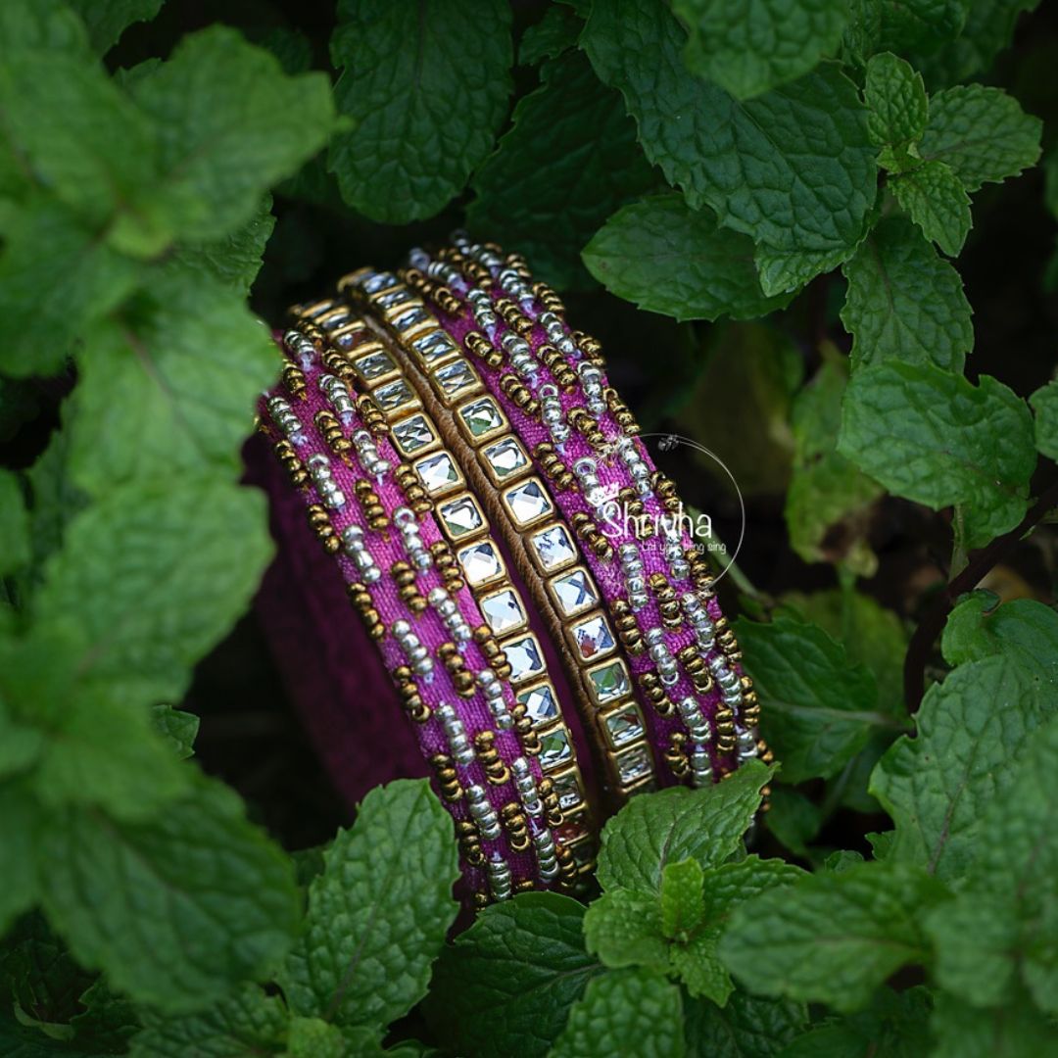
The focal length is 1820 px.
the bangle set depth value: 0.207 metres
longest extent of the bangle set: 0.066 metres
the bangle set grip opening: 0.038 metres
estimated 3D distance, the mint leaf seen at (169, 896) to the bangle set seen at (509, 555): 0.061 metres
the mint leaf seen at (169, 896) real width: 0.024 metres
